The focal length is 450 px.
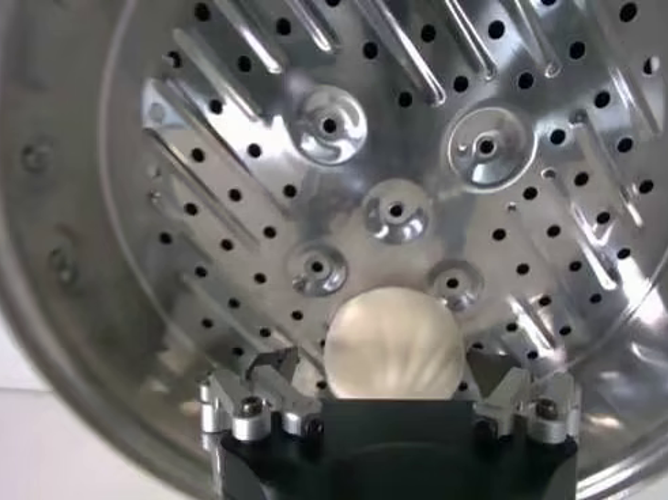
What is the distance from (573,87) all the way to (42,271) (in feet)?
0.751

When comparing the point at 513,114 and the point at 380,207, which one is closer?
the point at 513,114

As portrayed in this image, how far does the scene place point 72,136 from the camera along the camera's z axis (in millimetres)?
190

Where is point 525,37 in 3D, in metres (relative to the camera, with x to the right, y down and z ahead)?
(0.079, -0.087, 0.180)

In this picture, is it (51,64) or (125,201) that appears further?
(125,201)

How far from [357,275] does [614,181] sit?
132 millimetres

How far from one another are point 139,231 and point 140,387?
0.254 ft

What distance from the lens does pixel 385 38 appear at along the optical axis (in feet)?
0.609

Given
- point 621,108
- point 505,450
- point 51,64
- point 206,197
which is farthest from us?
point 206,197

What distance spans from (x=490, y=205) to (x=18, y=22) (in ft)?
0.625

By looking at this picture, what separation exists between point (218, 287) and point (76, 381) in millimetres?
81

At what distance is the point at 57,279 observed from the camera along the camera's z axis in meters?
0.190

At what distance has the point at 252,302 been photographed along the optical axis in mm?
252

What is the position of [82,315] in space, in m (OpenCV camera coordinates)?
(-0.109, 0.029, 0.202)

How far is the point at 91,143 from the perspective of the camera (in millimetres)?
205

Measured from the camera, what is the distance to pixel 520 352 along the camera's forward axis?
0.248 m

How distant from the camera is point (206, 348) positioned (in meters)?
0.269

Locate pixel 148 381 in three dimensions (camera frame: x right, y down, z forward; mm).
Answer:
(-89, 64, 223)

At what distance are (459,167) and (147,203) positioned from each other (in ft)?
0.502

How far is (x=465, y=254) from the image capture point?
226 millimetres

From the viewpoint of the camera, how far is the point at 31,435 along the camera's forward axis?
1.479 feet

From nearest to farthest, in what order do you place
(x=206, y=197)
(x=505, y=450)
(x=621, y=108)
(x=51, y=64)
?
(x=505, y=450), (x=51, y=64), (x=621, y=108), (x=206, y=197)

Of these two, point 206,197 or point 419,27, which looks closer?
point 419,27
